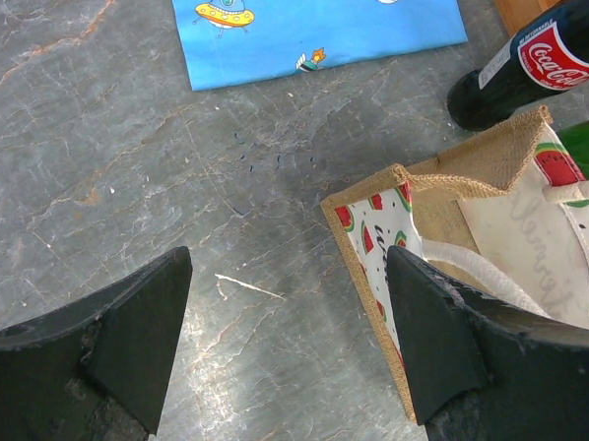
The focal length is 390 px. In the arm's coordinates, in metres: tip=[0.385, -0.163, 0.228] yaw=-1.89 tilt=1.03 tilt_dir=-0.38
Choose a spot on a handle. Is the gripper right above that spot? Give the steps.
Handle: at (462, 258)
Spot straight below the gripper: (266, 259)
Error right in the image ≈ 0.083 m
Error up in the image ≈ -0.003 m
Image right, in the arm's axes = (cos(yaw), sin(yaw)) = (cos(-1.89), sin(-1.89)) = (-0.314, -0.949)
Image up, in the arm's axes = (-sin(yaw), cos(yaw)) = (0.949, -0.314)
Move = error right × image right + error up × image up = 0.083 × (-0.314, -0.949) + (-0.003) × (0.949, -0.314) = (-0.029, -0.078) m
New position = tip + move = (0.385, -0.163) + (-0.029, -0.078) = (0.356, -0.241) m
Length of the move = √((-0.029)² + (-0.078)²) = 0.083 m
Lined up (within 0.02 m)? 0.083 ≥ 0.02, so no
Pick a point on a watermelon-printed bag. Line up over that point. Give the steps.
Watermelon-printed bag: at (499, 212)
Spot straight below the gripper: (266, 259)
Error right in the image ≈ 0.195 m
Error up in the image ≈ 0.036 m
Image right, in the arm's axes = (cos(yaw), sin(yaw)) = (cos(-1.89), sin(-1.89)) = (-0.314, -0.949)
Image up, in the arm's axes = (-sin(yaw), cos(yaw)) = (0.949, -0.314)
Move = error right × image right + error up × image up = 0.195 × (-0.314, -0.949) + 0.036 × (0.949, -0.314) = (-0.027, -0.196) m
New position = tip + move = (0.385, -0.163) + (-0.027, -0.196) = (0.358, -0.359) m
Length of the move = √((-0.027)² + (-0.196)²) = 0.198 m
Lined up before the move (within 0.02 m)? 0.198 ≥ 0.02, so no
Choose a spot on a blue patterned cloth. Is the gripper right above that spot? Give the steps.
Blue patterned cloth: at (252, 25)
Spot straight below the gripper: (266, 259)
Error right in the image ≈ -0.014 m
Error up in the image ≈ 0.225 m
Image right, in the arm's axes = (cos(yaw), sin(yaw)) = (cos(-1.89), sin(-1.89)) = (-0.314, -0.949)
Image up, in the arm's axes = (-sin(yaw), cos(yaw)) = (0.949, -0.314)
Move = error right × image right + error up × image up = -0.014 × (-0.314, -0.949) + 0.225 × (0.949, -0.314) = (0.218, -0.057) m
New position = tip + move = (0.385, -0.163) + (0.218, -0.057) = (0.603, -0.220) m
Length of the move = √(0.218² + (-0.057)²) = 0.225 m
Lined up (within 0.02 m)? 0.225 ≥ 0.02, so no
